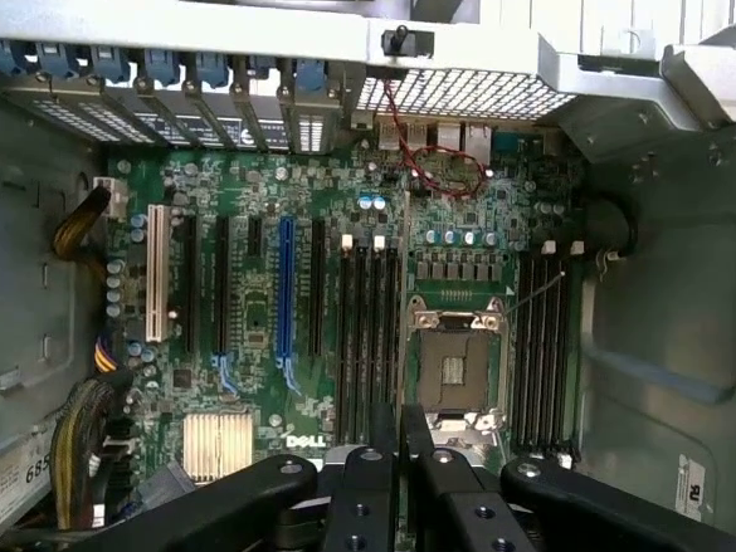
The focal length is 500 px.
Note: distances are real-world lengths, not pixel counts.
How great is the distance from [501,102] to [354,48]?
9.9 centimetres

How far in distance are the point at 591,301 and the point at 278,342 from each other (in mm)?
217

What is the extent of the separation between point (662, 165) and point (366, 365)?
21.1 centimetres

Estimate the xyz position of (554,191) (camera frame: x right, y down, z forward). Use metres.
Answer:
(0.129, -0.058, 0.346)

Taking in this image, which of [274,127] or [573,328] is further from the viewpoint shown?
[573,328]

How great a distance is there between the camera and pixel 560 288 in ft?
1.139

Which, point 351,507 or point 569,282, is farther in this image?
point 569,282

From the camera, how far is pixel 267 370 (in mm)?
327

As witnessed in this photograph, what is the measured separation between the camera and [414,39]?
0.182 m

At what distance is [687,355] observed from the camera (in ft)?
0.849

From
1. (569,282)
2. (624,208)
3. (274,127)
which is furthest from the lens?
(569,282)

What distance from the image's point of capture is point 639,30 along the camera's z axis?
8.23 inches

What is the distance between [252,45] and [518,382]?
0.276 metres

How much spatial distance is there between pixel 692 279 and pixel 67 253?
0.324 meters

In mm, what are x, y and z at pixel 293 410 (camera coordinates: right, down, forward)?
(-50, 90, 330)

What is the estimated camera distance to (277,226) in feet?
1.067

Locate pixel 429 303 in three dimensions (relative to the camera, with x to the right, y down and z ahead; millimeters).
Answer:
(42, 19, 338)

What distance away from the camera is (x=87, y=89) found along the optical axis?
206 millimetres

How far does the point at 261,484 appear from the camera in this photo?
94mm

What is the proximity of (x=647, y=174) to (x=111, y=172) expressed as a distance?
32.7 cm

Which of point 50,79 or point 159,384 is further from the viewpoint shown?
point 159,384

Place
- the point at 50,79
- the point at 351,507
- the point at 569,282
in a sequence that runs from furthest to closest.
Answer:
the point at 569,282 → the point at 50,79 → the point at 351,507

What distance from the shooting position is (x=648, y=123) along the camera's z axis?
229mm
